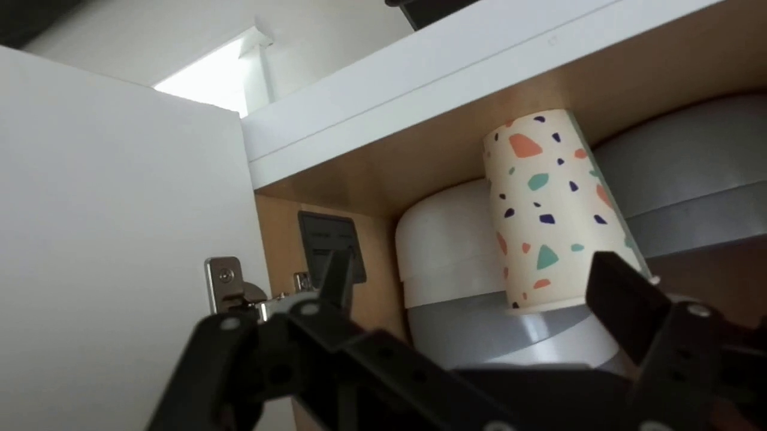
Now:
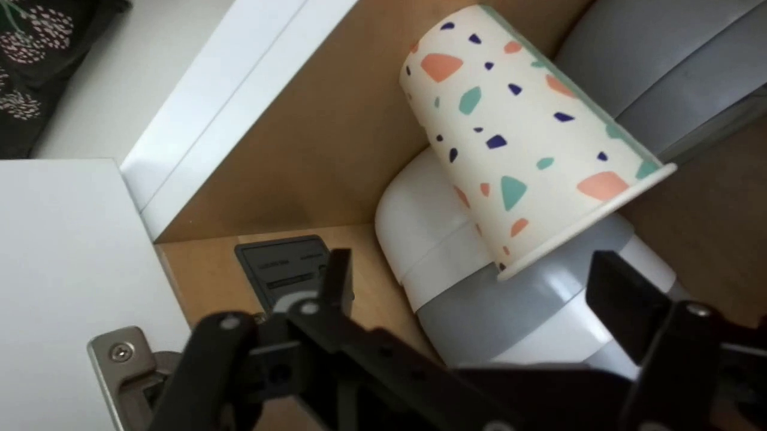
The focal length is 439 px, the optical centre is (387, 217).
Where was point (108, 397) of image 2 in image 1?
[213, 306]
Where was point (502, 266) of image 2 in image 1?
[515, 305]
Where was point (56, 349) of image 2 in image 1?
[187, 258]
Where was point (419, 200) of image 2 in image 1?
[447, 222]
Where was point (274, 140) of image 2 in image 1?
[379, 151]
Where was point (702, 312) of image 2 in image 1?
on the gripper
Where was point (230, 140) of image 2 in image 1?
[352, 142]
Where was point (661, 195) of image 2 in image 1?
hidden
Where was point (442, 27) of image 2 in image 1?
[535, 118]
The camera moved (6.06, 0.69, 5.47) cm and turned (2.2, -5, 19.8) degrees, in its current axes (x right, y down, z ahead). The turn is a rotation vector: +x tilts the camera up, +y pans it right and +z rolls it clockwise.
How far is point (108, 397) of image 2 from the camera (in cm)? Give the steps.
In image 1: (213, 306)
Lens distortion: small
Corrected for the turn = (213, 306) rotated by (-2.2, 5, -19.8) degrees = (296, 367)
Parallax in x = 296 − 108 = 188 px
Pixels from centre = 296 − 387 = -91 px
Depth = (focal length × move right − pixels from centre × move ahead) / parallax = (439 × 6.06 − (-91) × 5.47) / 188 = (2660.34 − (-497.77)) / 188 = 3158.11 / 188 = 16.8 cm
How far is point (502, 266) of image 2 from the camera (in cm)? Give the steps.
In image 1: (515, 305)
Lens distortion: small
Corrected for the turn = (515, 305) rotated by (-2.2, 5, -19.8) degrees = (584, 268)
Parallax in x = 584 − 502 = 82 px
Pixels from centre = 584 − 387 = 197 px
Depth = (focal length × move right − pixels from centre × move ahead) / parallax = (439 × 6.06 − 197 × 5.47) / 82 = (2660.34 − 1077.59) / 82 = 1582.75 / 82 = 19.3 cm
